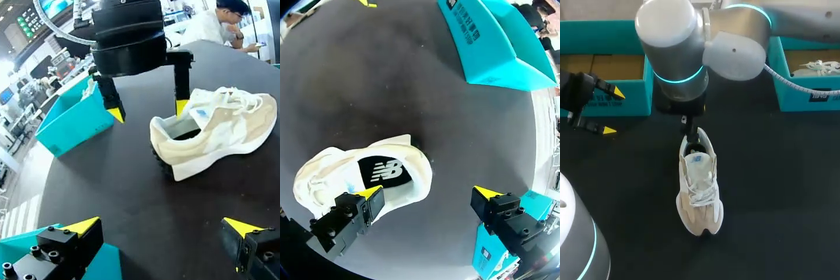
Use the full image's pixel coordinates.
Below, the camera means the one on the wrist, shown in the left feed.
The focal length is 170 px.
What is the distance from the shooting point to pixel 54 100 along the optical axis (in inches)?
77.27

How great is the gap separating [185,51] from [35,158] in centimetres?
375.0

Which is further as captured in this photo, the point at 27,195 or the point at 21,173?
the point at 21,173

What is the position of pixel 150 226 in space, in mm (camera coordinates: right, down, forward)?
(15, 155, 271)

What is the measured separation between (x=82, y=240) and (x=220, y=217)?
231mm

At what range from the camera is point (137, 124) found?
1.693 feet

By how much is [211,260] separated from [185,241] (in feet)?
0.182

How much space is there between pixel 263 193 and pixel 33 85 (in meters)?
7.084

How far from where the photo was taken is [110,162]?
45.0 cm

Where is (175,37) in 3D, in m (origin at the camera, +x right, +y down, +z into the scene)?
(0.346, -1.118, 1.528)

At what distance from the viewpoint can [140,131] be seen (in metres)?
0.481

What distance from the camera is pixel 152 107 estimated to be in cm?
54.7

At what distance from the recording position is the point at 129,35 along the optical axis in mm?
121

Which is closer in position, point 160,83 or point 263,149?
point 263,149

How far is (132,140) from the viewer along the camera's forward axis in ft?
1.545

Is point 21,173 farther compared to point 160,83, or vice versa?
point 21,173

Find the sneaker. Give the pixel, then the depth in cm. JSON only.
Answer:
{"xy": [219, 130], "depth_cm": 24.7}

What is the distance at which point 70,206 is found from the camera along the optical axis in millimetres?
405
